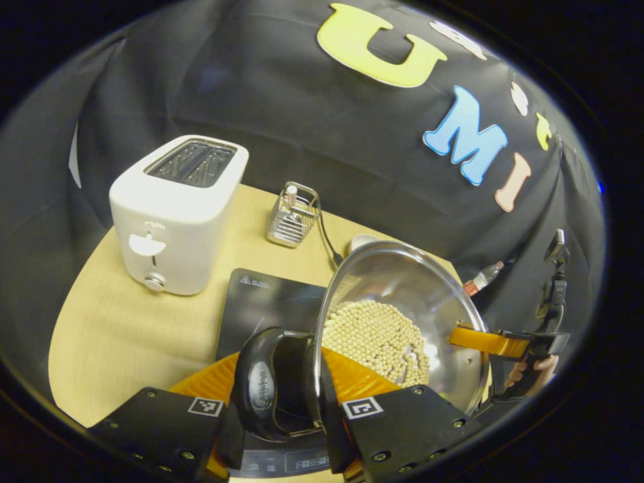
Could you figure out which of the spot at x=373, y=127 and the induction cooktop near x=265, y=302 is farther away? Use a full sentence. Depth comparison of the spot at x=373, y=127 and the induction cooktop near x=265, y=302: the farther is the spot at x=373, y=127.
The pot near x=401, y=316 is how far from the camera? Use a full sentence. The camera is separated from the pot near x=401, y=316 by 26.1 cm.
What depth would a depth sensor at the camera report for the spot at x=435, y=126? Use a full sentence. From the viewpoint of this photo, the spot at x=435, y=126 is 46.9 cm away.
